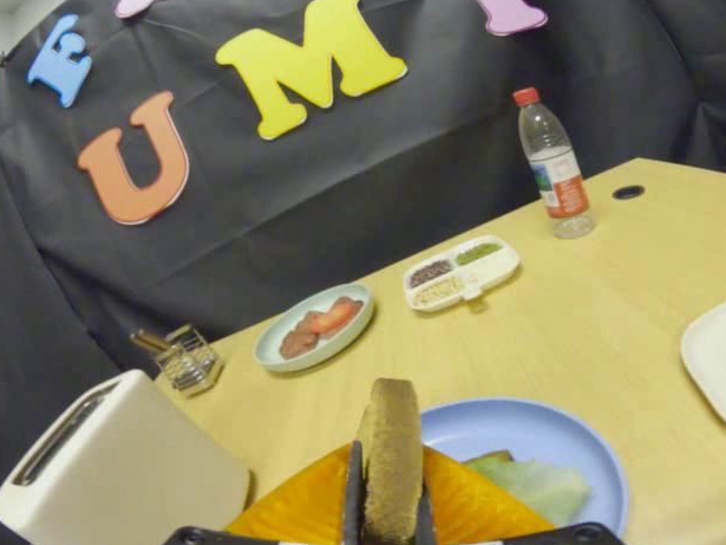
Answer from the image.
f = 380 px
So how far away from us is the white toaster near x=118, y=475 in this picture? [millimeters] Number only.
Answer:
172
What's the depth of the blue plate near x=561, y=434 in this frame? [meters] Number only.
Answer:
0.191
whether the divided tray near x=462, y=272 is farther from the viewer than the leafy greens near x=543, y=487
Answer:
yes
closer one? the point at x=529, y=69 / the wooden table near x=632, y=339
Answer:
wooden table near x=632, y=339
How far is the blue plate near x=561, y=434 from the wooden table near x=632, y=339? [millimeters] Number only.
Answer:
131
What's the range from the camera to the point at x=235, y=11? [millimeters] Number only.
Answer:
661
